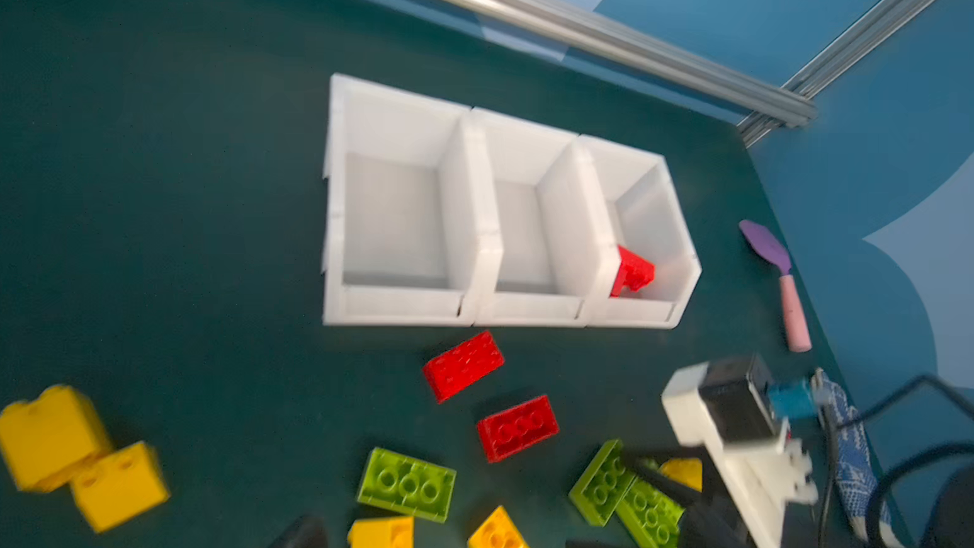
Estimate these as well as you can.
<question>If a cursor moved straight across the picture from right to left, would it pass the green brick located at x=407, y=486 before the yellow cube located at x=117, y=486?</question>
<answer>Yes</answer>
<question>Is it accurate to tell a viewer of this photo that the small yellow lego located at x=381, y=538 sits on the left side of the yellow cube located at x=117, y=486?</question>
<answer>No</answer>
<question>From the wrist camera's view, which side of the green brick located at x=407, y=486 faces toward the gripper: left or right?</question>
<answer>Right</answer>
